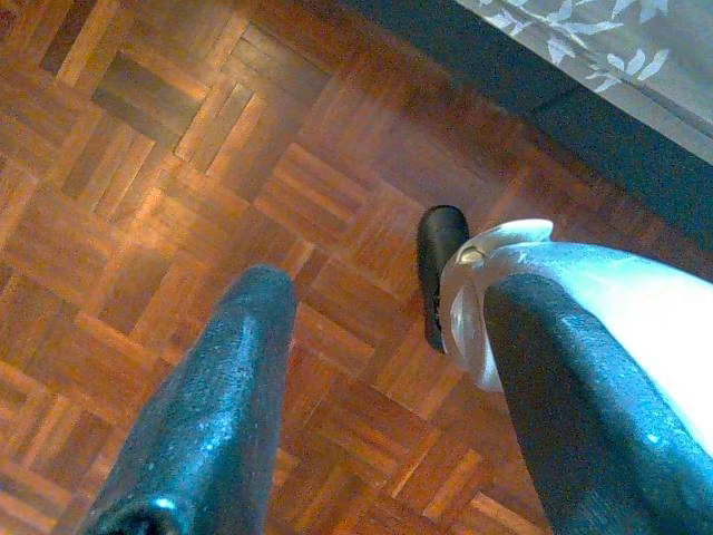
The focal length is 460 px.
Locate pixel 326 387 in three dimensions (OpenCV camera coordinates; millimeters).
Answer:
(-45, 182, 669)

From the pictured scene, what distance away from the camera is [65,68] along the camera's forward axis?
60.9 centimetres

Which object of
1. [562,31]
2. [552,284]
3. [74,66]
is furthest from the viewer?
[74,66]

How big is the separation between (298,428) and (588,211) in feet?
1.724

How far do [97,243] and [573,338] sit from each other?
27.68 inches

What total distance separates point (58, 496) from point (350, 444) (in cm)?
47.1

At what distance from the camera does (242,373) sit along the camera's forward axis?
63 millimetres

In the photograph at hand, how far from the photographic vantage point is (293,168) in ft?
2.041

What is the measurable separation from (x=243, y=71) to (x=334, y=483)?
616 mm

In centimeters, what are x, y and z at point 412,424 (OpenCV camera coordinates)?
(8.4, 24.0, 67.7)

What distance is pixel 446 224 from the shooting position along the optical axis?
604mm

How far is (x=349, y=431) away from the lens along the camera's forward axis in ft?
2.228

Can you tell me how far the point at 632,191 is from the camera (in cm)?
59.9

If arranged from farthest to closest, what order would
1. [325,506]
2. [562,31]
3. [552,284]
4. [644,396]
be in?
1. [325,506]
2. [562,31]
3. [552,284]
4. [644,396]

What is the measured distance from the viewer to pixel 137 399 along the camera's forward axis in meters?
0.678

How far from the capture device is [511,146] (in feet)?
2.004

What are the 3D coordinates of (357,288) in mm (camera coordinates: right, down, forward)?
(-1, 33, 644)

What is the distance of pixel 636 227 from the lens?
62.2 cm

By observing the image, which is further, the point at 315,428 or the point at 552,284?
the point at 315,428

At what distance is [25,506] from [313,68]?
0.805 meters

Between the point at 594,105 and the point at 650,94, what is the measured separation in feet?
0.199

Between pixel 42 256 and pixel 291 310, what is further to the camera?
pixel 42 256

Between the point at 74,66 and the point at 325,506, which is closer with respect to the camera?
the point at 74,66
